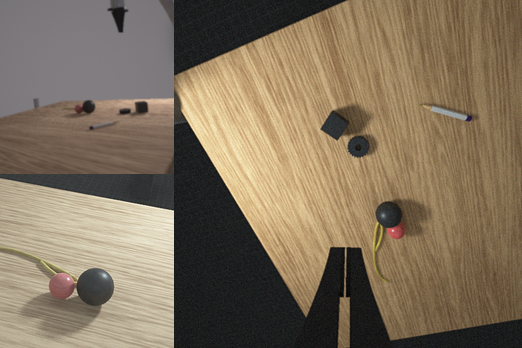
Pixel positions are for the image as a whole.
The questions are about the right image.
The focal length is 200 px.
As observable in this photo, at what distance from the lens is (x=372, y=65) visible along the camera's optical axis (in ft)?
1.168

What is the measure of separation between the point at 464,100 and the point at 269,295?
7.038 feet

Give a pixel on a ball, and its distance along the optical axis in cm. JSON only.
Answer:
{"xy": [388, 214], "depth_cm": 41.0}

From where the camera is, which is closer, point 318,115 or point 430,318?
point 318,115

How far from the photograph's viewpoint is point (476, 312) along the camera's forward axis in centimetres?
58.2

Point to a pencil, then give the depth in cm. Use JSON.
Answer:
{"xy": [448, 112], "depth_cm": 37.2}

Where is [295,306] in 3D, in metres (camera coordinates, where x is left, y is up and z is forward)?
(0.494, -1.227, 1.904)

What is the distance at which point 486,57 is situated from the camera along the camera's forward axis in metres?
0.345

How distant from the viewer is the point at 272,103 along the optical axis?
0.386m

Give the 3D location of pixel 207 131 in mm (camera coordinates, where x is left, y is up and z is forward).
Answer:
(285, 87, 411)

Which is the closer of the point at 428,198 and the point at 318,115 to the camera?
the point at 318,115

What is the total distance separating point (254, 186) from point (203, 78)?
0.228m

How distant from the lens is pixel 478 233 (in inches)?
18.95

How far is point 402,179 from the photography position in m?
0.436

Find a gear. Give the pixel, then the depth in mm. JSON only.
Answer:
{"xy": [360, 151], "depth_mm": 401}

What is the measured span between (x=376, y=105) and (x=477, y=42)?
193 mm

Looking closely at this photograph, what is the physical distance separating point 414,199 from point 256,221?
0.375 m

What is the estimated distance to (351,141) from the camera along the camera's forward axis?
39.4 cm

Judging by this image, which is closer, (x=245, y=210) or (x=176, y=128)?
(x=245, y=210)

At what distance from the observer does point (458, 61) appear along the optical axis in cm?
34.9

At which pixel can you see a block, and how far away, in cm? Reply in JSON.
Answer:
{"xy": [334, 125], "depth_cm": 36.1}
